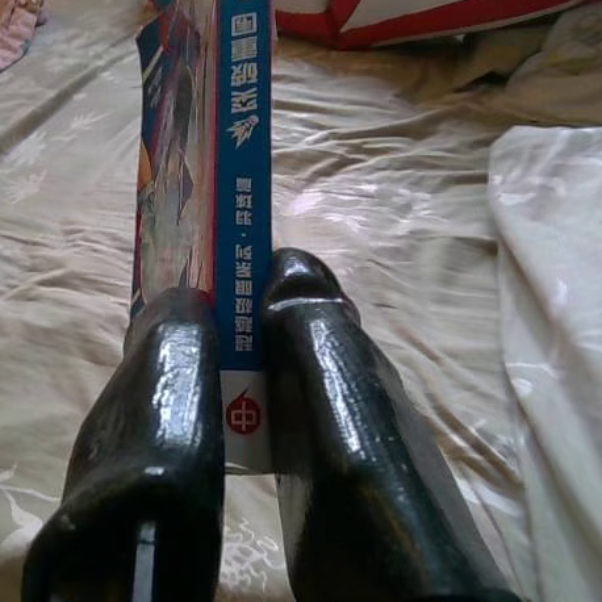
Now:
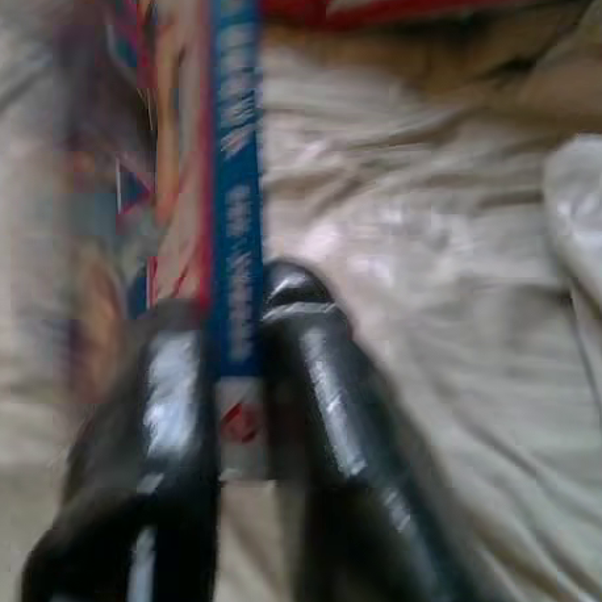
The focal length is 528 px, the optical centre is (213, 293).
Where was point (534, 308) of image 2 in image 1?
[468, 255]
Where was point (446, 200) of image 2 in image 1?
[415, 177]
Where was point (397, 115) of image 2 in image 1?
[389, 114]
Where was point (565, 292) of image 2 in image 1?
[494, 244]
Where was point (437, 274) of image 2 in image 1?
[395, 229]
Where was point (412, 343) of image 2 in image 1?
[363, 272]
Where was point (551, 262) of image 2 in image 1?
[490, 224]
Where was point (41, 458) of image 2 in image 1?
[71, 326]
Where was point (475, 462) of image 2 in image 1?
[393, 349]
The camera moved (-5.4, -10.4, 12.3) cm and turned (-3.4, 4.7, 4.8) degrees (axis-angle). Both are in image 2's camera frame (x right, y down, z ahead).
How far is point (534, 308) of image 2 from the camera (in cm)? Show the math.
In image 1: (468, 255)
Lens distortion: small
With the camera's turn undone = (468, 255) rotated by (3.4, -4.7, -4.8) degrees = (413, 206)
Shift in x = 413 - 534 = -121 px
Pixels from centre = 413 - 213 = 200 px
Depth = (focal length × move right - pixels from centre × move ahead) / shift = (528 × (-5.4) - 200 × 12.3) / (-121) = (-2851.2 - 2460) / (-121) = -5311.2 / (-121) = 43.9 cm
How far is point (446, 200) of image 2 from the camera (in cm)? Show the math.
In image 1: (415, 177)
Lens distortion: small
With the camera's turn undone = (415, 177) rotated by (3.4, -4.7, -4.8) degrees = (358, 133)
Shift in x = 358 - 446 = -88 px
Pixels from centre = 358 - 213 = 145 px
Depth = (focal length × move right - pixels from centre × move ahead) / shift = (528 × (-5.4) - 145 × 12.3) / (-88) = (-2851.2 - 1783.5) / (-88) = -4634.7 / (-88) = 52.7 cm
